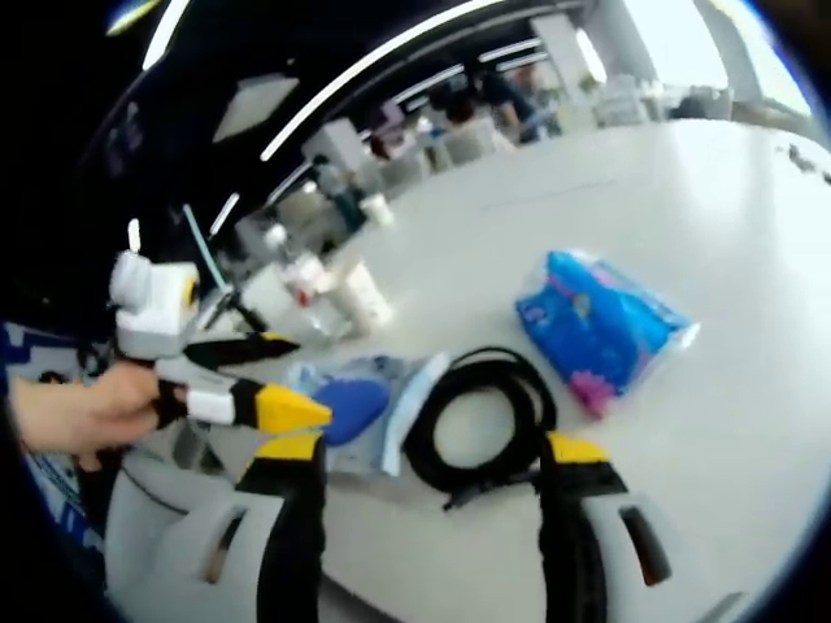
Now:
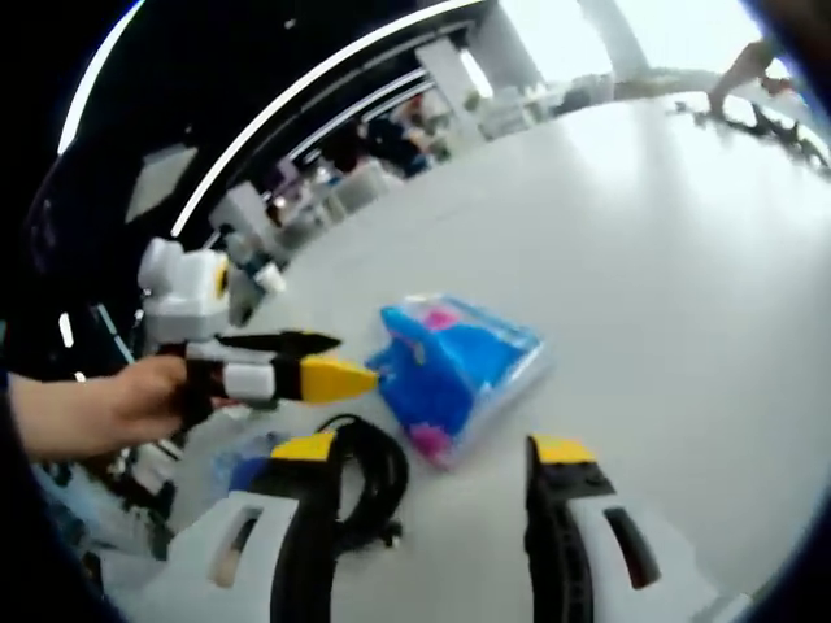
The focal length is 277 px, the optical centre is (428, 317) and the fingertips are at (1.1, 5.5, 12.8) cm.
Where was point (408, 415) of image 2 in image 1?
[565, 361]
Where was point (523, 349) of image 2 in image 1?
[674, 326]
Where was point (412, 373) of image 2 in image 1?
[570, 322]
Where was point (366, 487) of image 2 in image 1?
[515, 425]
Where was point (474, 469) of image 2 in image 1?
[623, 423]
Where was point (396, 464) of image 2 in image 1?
[544, 404]
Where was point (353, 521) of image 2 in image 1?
[493, 461]
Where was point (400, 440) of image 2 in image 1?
[551, 383]
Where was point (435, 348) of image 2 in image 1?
[608, 304]
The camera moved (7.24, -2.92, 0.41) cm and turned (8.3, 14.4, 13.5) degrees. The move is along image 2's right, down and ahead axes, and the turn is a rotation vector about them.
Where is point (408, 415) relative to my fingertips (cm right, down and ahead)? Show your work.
In image 1: (565, 361)
Lens distortion: too large to triangulate
Estimated depth ≈ 18.6 cm
Right of the camera ≈ -1.4 cm
Down from the camera ≈ 6.9 cm
Offset = (right, down, depth) - fingertips = (-1.4, 6.9, 18.6) - (1.1, 5.5, 12.8) = (-2.5, 1.4, 5.8) cm
Between the fingers? no
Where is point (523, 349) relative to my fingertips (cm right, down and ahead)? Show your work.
In image 1: (674, 326)
Lens distortion: too large to triangulate
Estimated depth ≈ 16.7 cm
Right of the camera ≈ 6.1 cm
Down from the camera ≈ 2.0 cm
Offset = (right, down, depth) - fingertips = (6.1, 2.0, 16.7) - (1.1, 5.5, 12.8) = (5.0, -3.5, 3.9) cm
Between the fingers? no
